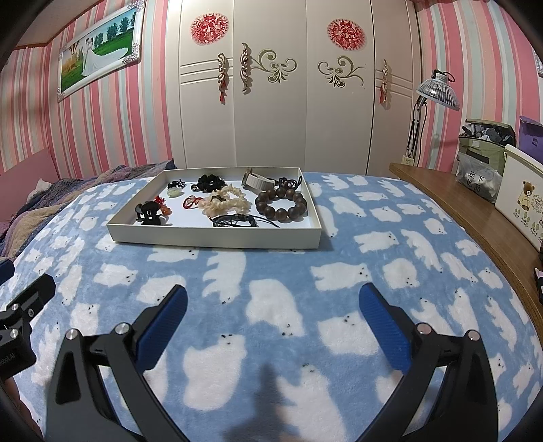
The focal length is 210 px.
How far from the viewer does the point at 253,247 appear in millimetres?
272

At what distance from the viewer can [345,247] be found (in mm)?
278

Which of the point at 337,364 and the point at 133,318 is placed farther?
the point at 133,318

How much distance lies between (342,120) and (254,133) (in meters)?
0.507

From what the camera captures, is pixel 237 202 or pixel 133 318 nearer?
pixel 133 318

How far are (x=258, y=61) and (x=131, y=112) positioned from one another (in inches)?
53.54

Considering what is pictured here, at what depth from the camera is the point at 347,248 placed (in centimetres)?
27.7

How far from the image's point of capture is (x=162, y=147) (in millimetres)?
1627

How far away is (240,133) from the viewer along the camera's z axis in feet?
3.533

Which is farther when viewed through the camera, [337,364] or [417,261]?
[417,261]

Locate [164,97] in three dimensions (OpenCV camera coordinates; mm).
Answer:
(-929, -1086, 1382)

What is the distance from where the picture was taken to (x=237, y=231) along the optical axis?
0.844 ft

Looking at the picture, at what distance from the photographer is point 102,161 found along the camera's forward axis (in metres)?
1.609

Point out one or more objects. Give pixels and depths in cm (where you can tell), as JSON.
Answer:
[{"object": "black scrunchie", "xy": [210, 182], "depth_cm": 44.5}, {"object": "cream scrunchie", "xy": [226, 203], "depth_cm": 32.1}, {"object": "pale strap", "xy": [258, 182], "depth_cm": 38.7}, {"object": "brown bead bracelet", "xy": [281, 205]}, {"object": "pale green pendant", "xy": [174, 192], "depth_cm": 40.0}, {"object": "white wardrobe", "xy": [272, 102], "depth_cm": 98.9}]

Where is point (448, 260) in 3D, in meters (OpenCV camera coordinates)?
(0.280, 0.058, 0.239)

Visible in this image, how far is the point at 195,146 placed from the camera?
1.100 m

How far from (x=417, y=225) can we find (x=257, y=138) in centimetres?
97.9

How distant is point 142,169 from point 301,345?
5.211 feet
